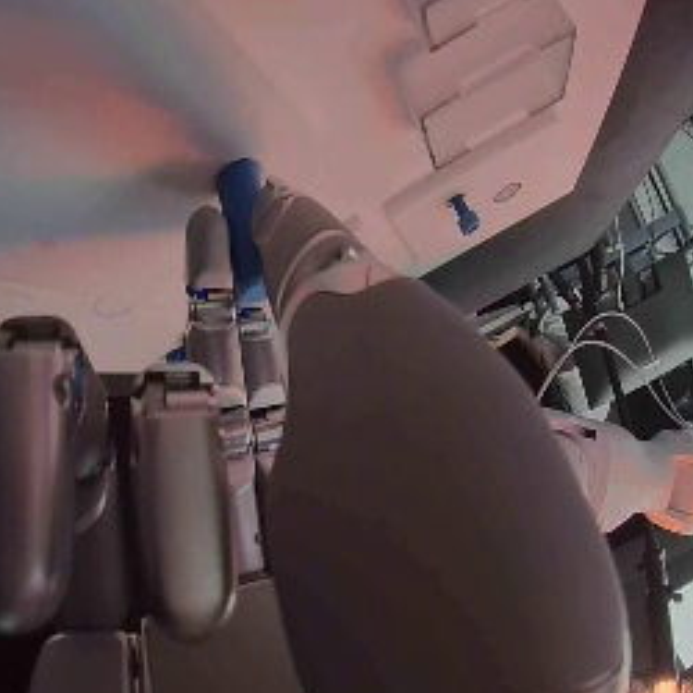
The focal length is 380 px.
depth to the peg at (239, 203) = 129 mm
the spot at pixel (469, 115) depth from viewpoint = 136 mm
